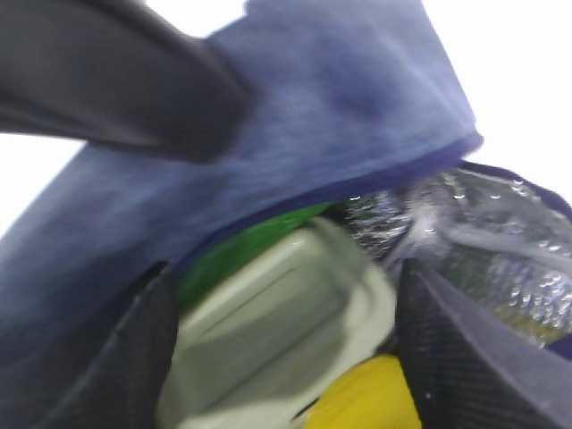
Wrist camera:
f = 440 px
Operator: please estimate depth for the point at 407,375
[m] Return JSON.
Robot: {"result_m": 0.112}
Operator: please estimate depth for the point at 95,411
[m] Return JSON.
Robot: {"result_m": 0.074}
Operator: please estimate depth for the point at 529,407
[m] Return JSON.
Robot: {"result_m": 0.060}
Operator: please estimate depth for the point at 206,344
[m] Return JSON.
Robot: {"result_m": 0.122}
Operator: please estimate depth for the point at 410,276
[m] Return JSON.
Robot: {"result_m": 0.108}
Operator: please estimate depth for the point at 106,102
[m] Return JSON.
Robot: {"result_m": 0.093}
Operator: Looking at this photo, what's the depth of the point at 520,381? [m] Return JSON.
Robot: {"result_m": 0.067}
